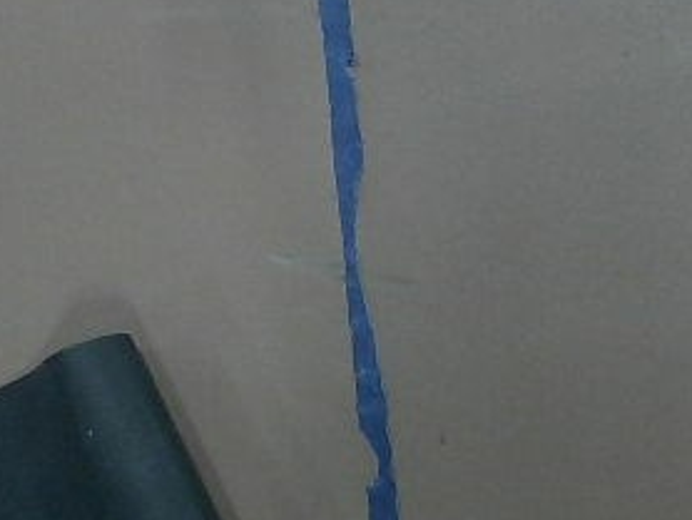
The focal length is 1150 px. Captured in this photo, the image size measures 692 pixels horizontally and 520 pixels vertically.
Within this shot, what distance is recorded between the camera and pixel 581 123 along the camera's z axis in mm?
350

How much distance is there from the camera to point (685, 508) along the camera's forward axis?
342mm

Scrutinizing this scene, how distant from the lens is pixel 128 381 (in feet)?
1.218

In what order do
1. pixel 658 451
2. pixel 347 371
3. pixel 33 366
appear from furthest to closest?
pixel 33 366 → pixel 347 371 → pixel 658 451

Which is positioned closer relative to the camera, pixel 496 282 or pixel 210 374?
pixel 496 282

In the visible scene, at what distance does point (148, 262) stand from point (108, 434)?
0.187 feet

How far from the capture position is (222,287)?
1.250 ft

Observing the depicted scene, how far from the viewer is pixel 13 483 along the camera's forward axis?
39.4 cm

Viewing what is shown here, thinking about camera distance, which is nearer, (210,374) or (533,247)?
(533,247)

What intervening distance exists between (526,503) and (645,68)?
0.137m

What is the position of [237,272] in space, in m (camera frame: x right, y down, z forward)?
(-0.035, 0.004, 0.380)

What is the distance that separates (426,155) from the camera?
0.363 meters

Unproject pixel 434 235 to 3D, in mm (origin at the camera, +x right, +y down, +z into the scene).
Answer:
(28, -8, 362)

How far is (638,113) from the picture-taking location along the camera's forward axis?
345mm

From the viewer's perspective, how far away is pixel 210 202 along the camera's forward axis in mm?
382

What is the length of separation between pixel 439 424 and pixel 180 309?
0.305 feet

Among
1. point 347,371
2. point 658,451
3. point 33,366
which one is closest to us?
point 658,451

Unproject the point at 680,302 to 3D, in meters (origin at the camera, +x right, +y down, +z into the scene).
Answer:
(0.100, 0.013, 0.342)

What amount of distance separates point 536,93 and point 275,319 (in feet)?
0.363

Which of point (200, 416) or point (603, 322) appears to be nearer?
point (603, 322)

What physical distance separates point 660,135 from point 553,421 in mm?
92

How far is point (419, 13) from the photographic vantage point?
1.192 ft

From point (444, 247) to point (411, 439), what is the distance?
60 millimetres
